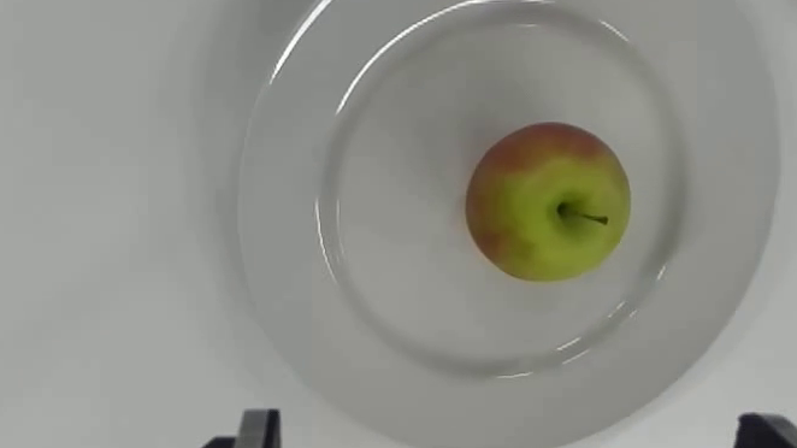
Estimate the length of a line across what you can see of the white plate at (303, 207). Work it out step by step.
True size ≈ 25.4 cm
Opposite edges: (238, 181), (779, 181)
Apparent size = 779 − 238 = 541 px
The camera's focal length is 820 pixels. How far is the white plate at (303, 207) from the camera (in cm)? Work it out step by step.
Depth = focal length × true size / apparent size = 820 × 25.4 / 541 = 38.5 cm
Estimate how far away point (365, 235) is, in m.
0.39
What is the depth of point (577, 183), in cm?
33.0
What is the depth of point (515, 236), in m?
0.34
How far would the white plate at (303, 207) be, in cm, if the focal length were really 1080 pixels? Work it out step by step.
Depth = focal length × true size / apparent size = 1080 × 25.4 / 541 = 50.7 cm
